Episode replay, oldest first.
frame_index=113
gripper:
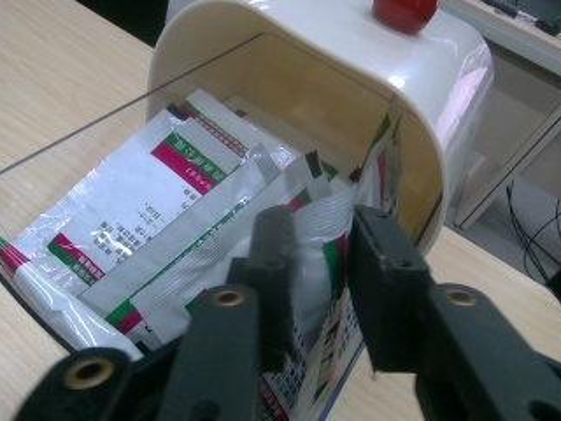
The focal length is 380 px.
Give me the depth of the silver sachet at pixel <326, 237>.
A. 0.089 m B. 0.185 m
A
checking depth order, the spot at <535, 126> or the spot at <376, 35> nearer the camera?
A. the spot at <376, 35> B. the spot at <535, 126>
A
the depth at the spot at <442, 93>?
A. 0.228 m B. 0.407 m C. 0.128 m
C
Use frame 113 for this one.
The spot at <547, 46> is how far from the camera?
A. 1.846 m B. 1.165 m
B
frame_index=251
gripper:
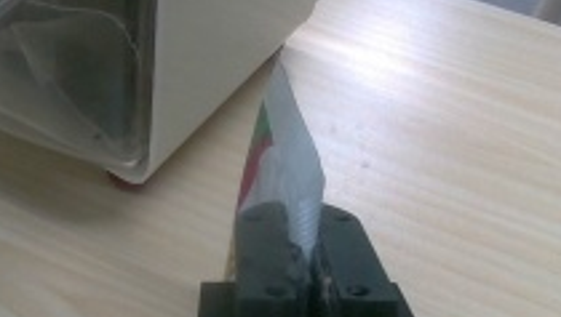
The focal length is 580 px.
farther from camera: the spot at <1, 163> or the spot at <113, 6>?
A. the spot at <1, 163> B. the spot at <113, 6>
A
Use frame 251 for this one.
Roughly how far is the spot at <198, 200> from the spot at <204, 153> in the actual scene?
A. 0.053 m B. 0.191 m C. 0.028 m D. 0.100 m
C
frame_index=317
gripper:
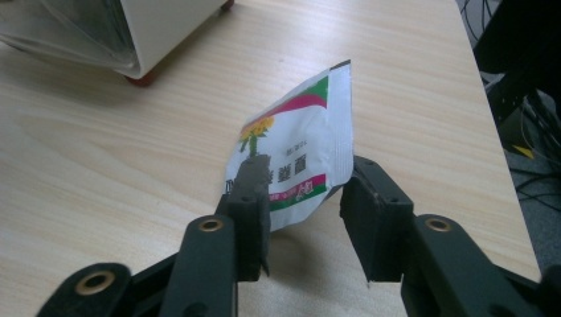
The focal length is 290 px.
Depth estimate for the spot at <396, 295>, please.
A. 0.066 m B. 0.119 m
B
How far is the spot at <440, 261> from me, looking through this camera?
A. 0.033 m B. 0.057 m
B
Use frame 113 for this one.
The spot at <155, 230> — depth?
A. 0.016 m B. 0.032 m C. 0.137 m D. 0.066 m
C
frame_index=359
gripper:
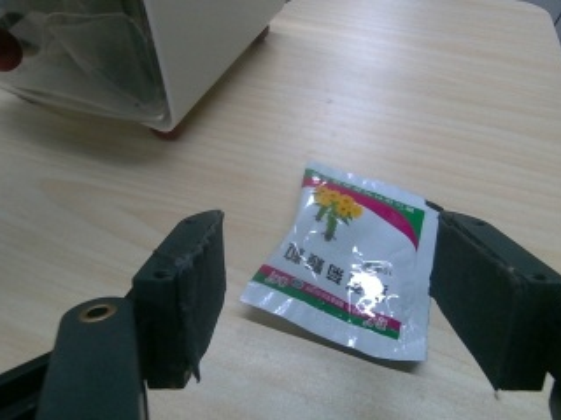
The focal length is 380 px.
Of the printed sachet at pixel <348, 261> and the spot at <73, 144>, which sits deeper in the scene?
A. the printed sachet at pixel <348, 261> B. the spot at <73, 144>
B
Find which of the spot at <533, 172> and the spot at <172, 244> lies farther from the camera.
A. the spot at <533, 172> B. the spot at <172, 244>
A
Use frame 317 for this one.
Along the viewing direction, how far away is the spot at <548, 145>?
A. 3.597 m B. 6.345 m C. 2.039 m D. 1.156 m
D
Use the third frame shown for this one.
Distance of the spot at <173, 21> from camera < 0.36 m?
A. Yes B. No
A
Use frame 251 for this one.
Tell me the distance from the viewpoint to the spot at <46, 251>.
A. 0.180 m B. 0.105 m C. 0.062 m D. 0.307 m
A
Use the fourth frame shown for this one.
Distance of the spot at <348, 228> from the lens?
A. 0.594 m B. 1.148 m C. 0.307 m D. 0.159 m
D
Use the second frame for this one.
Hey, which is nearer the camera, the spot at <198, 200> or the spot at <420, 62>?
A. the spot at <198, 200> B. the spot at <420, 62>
A
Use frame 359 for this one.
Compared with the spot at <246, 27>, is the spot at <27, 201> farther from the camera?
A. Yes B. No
B
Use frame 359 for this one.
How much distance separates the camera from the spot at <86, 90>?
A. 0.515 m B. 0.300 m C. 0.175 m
C
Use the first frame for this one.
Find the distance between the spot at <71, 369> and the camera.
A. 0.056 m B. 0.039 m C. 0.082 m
A
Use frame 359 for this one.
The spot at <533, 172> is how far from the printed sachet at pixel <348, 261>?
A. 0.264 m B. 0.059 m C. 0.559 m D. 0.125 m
D
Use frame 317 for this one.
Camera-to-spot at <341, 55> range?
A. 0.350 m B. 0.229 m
B
